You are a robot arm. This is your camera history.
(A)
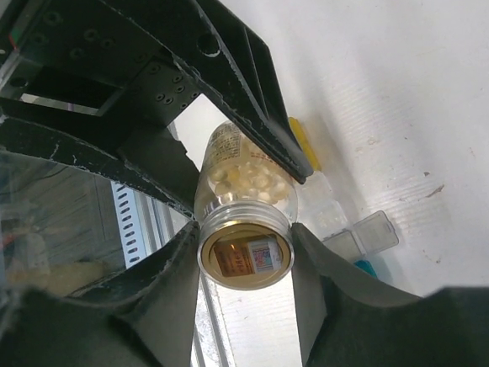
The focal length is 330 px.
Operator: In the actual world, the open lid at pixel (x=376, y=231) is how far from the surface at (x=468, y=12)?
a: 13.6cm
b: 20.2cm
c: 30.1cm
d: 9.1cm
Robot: b
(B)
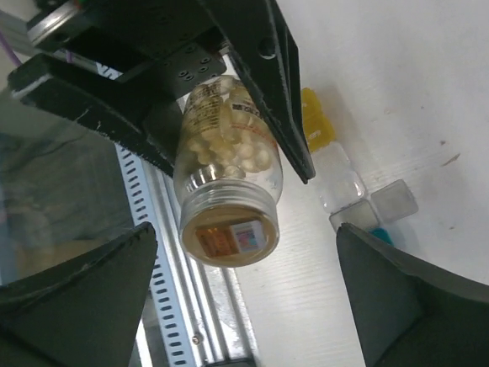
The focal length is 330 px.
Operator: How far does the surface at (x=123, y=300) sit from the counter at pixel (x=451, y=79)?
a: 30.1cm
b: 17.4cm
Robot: a
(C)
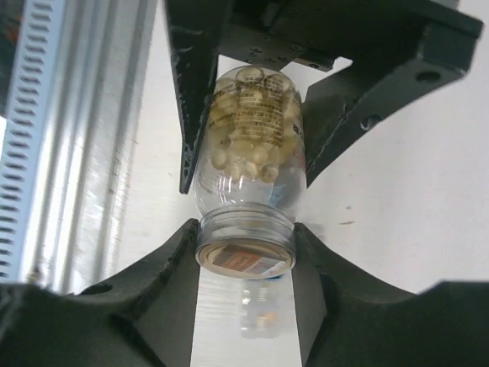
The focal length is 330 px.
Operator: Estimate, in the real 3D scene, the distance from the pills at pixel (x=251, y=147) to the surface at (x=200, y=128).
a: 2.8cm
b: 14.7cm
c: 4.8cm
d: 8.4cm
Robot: a
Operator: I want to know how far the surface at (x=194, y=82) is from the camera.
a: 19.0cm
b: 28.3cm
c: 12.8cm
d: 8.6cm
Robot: c
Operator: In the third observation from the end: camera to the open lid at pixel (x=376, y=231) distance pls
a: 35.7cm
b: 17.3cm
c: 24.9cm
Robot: c
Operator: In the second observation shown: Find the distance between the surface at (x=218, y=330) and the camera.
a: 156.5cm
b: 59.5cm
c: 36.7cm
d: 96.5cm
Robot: c
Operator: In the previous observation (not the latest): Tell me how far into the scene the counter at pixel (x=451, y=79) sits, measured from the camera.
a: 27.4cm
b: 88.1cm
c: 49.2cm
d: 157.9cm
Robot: a
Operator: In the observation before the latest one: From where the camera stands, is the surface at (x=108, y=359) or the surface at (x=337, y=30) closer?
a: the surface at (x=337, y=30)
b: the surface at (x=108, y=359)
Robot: b
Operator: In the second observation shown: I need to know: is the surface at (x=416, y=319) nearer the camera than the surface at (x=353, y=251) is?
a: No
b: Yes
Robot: b
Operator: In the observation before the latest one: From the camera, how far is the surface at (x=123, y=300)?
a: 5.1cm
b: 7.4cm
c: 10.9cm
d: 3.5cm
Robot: c
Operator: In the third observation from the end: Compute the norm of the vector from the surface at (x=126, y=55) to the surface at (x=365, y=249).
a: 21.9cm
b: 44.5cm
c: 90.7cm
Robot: a
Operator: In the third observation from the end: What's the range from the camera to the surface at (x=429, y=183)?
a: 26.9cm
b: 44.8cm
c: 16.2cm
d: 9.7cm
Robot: a
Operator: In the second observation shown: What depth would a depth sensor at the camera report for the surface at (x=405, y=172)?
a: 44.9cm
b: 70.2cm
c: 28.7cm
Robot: c
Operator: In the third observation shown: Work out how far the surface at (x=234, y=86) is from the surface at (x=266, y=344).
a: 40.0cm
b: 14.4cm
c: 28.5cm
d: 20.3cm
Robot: c
